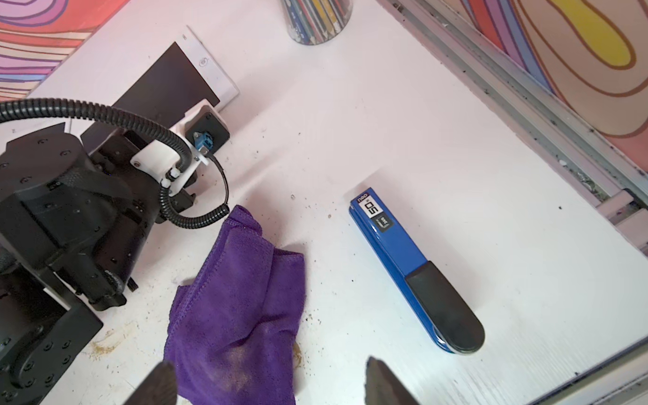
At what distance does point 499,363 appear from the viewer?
0.299 meters

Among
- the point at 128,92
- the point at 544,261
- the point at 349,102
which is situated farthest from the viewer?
the point at 128,92

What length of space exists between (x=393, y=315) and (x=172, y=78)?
0.418 metres

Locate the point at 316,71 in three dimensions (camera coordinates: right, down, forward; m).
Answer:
(-0.013, -0.155, 0.399)

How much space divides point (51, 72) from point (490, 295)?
2.470 ft

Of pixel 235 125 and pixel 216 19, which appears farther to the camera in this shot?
pixel 216 19

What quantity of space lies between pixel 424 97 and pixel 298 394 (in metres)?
0.321

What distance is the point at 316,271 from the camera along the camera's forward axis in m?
0.340

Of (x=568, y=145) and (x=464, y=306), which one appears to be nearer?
(x=464, y=306)

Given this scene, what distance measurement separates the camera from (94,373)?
34.9 centimetres

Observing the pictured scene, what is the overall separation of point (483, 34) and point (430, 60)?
0.058 meters

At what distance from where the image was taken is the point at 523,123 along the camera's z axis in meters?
0.356

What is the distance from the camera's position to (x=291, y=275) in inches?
12.65

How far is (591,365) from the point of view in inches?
11.44

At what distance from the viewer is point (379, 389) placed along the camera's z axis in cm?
8.6

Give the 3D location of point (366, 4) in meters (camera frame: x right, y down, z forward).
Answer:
(0.050, -0.235, 0.410)

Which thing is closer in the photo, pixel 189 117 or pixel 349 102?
pixel 189 117

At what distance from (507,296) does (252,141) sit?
30.4 centimetres

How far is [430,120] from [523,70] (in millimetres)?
101

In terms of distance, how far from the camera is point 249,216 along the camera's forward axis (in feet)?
1.052

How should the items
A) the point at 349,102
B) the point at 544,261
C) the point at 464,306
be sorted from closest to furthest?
the point at 464,306
the point at 544,261
the point at 349,102

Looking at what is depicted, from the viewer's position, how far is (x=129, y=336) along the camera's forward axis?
35.4 cm

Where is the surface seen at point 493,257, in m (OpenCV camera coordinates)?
(0.152, 0.048, 0.320)
